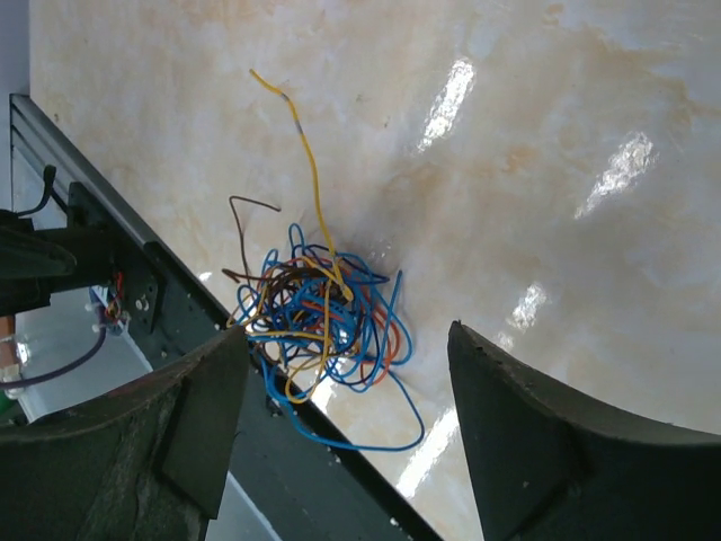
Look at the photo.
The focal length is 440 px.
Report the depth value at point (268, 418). The camera sees point (268, 418) at a depth of 34.5 centimeters.
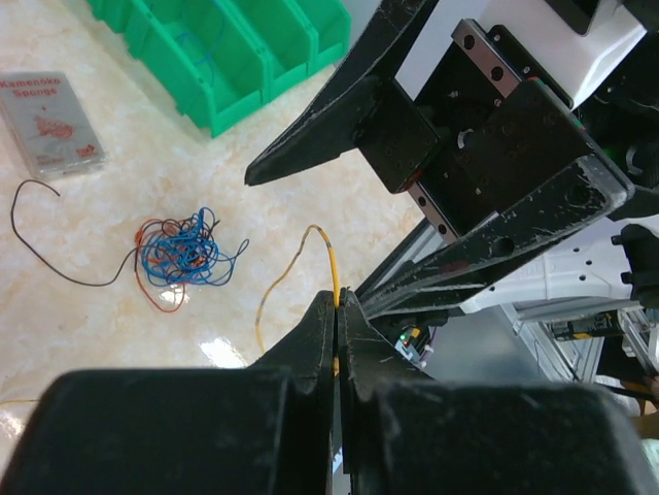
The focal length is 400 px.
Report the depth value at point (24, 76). The camera sees point (24, 76) at a depth of 41.9 centimeters.
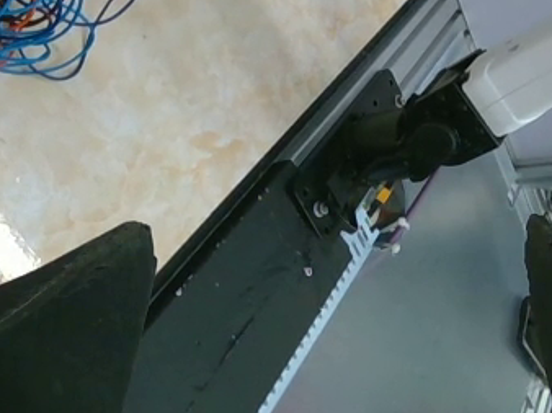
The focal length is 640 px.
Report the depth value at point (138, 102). The camera sees point (138, 102) at a depth of 42.0 centimeters.
